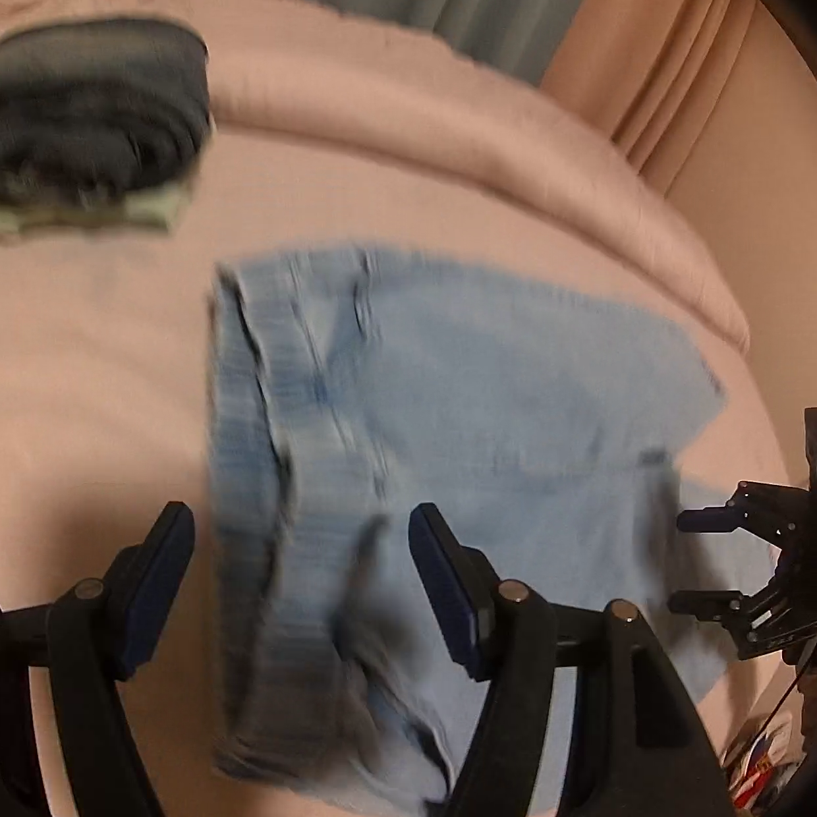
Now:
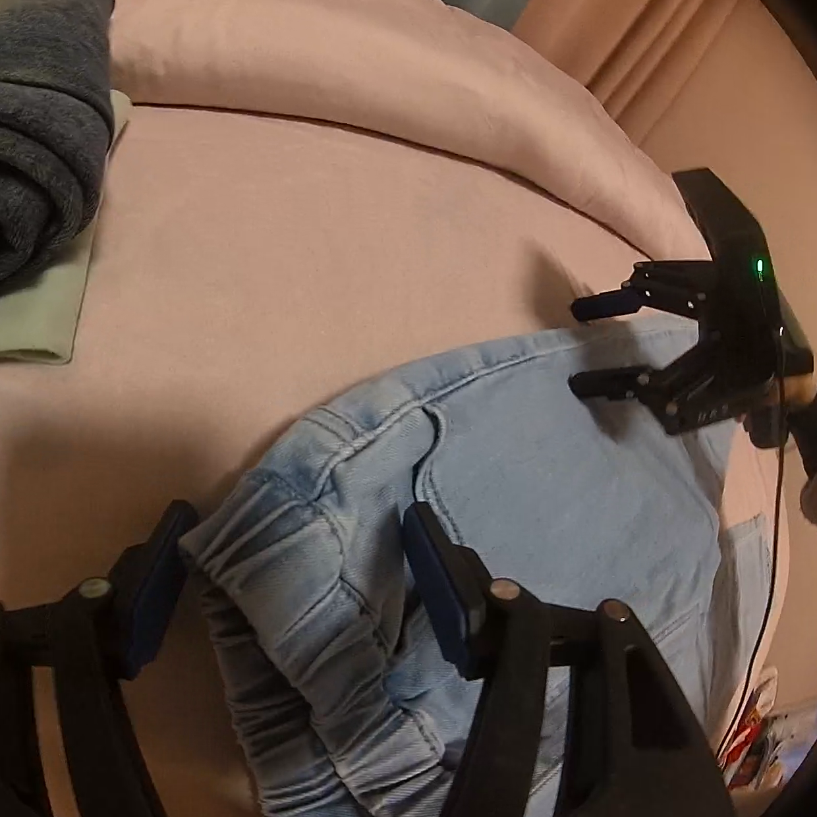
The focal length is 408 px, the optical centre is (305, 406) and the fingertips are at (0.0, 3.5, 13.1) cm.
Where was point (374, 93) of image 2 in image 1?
[375, 124]
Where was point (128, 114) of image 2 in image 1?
[213, 127]
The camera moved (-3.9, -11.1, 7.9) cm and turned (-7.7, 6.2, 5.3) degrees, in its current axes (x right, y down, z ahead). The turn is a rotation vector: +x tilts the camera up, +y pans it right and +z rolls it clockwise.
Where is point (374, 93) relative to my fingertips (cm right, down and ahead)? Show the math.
Match in image 1: (375, 124)
Lens distortion: too large to triangulate
Depth ≈ 20.4 cm
Right of the camera ≈ 4.5 cm
Down from the camera ≈ -20.4 cm
Offset = (right, down, depth) - fingertips = (4.5, -20.4, 20.4) - (0.0, 3.5, 13.1) = (4.5, -23.9, 7.3) cm
Between the fingers? no
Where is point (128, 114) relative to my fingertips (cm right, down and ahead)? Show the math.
Match in image 1: (213, 127)
Lens distortion: too large to triangulate
Depth ≈ 16.5 cm
Right of the camera ≈ -9.7 cm
Down from the camera ≈ -16.1 cm
Offset = (right, down, depth) - fingertips = (-9.7, -16.1, 16.5) - (0.0, 3.5, 13.1) = (-9.7, -19.6, 3.4) cm
Between the fingers? no
